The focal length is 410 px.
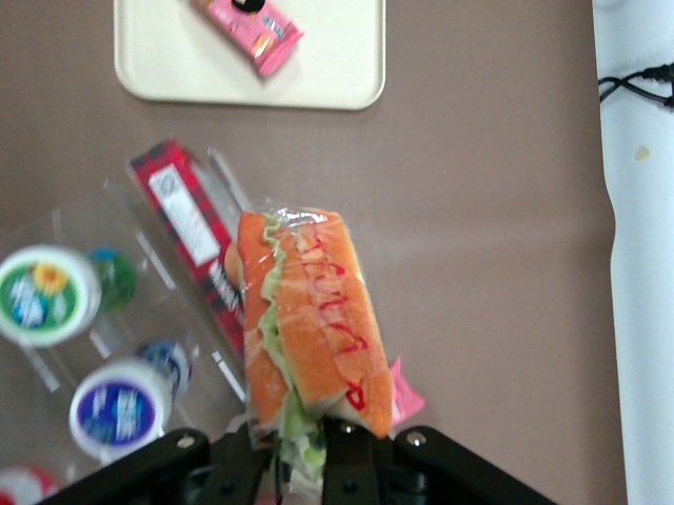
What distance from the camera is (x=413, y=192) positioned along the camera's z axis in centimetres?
44.4

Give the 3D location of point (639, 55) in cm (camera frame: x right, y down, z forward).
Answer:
(34.5, -22.9, 46.5)

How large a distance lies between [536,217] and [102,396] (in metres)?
0.45

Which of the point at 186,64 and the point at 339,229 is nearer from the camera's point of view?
the point at 339,229

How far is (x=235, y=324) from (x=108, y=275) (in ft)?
0.31

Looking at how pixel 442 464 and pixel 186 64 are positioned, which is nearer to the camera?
pixel 442 464

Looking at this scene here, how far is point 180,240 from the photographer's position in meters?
0.30

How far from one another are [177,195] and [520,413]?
0.44m

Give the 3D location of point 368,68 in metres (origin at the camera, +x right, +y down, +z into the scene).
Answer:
(0.028, -0.197, 0.431)

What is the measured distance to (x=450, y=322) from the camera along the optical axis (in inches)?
17.90

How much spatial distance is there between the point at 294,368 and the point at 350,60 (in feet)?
1.28

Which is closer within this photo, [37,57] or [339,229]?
[339,229]

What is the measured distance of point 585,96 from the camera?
1.552ft

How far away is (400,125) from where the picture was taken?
44.0 centimetres

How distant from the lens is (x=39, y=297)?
0.767ft

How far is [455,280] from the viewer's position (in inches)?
17.89

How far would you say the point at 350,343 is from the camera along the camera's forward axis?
0.13m

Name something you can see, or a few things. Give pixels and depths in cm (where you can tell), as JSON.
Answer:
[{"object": "pink snack packet", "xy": [250, 25], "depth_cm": 37.8}, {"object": "cream tray", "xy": [170, 63], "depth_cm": 39.8}, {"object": "clear-wrapped sandwich", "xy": [308, 327]}]
